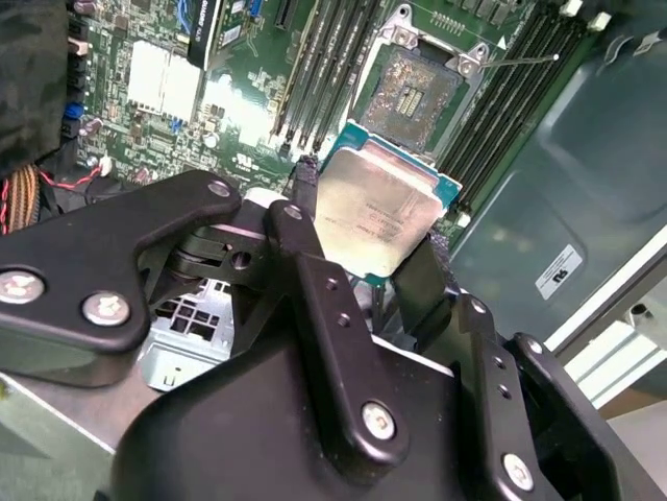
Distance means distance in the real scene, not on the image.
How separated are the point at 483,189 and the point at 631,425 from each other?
0.200 m

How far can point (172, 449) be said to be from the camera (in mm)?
51

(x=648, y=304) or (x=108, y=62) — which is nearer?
(x=108, y=62)

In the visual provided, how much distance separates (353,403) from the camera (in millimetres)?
61

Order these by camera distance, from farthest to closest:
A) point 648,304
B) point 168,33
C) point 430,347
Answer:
point 648,304 > point 168,33 > point 430,347

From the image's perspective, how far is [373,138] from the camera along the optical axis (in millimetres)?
137

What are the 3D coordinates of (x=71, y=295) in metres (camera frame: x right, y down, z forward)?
(-0.038, 0.007, 0.059)

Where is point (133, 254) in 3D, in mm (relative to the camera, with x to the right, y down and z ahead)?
(-35, 1, 73)

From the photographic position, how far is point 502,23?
254 mm

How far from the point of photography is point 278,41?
266 millimetres

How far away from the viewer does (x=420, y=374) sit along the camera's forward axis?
88 mm

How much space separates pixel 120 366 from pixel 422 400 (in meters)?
0.054

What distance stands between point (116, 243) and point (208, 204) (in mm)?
27

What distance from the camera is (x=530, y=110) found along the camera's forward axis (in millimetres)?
279

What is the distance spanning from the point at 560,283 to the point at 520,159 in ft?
0.374

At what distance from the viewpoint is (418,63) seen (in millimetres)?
267

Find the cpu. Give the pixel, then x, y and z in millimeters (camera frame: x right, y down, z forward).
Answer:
[379, 209], at (16, -13, 140)

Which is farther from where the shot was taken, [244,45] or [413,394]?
[244,45]

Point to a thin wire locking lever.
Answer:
(520, 61)
